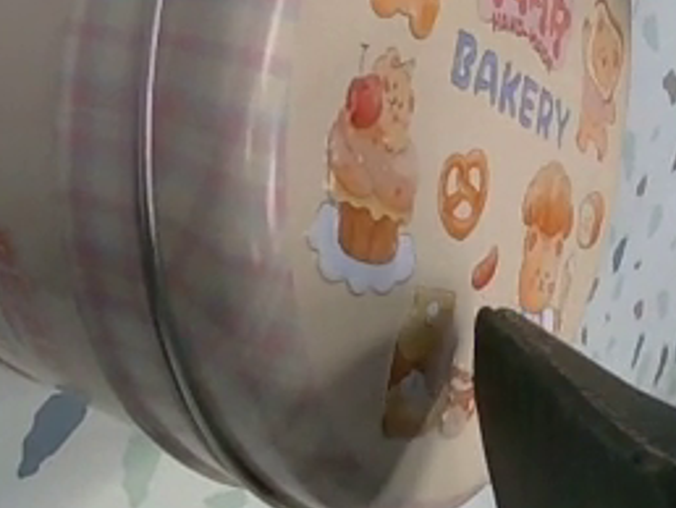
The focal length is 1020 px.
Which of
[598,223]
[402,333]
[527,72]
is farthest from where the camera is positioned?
[598,223]

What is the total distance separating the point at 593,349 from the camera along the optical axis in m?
0.413

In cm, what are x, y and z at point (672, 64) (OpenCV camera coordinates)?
(13.4, -7.7, 41.6)

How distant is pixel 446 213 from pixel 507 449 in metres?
0.036

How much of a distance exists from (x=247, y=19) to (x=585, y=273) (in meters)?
0.110

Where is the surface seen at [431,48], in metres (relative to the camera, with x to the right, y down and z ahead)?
(0.013, -0.029, 0.141)

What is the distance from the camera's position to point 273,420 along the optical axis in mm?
132

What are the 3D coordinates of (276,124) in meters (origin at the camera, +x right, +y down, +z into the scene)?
(-0.007, -0.015, 0.117)

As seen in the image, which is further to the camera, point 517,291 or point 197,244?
point 517,291

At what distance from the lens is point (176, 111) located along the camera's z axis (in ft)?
0.384

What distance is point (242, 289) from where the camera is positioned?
0.397ft

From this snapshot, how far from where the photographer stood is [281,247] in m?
0.121

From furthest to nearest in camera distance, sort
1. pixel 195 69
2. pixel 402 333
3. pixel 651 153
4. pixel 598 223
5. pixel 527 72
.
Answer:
pixel 651 153 → pixel 598 223 → pixel 527 72 → pixel 402 333 → pixel 195 69

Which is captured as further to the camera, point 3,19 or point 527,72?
point 527,72

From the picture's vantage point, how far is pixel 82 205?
12.7 centimetres

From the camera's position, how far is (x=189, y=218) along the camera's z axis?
0.119 m

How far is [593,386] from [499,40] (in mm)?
65

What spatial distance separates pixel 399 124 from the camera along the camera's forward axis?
137 mm

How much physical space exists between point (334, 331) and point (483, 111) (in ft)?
0.150

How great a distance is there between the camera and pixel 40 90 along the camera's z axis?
12.8 centimetres

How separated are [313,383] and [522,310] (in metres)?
0.059

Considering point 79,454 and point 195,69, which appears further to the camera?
point 79,454
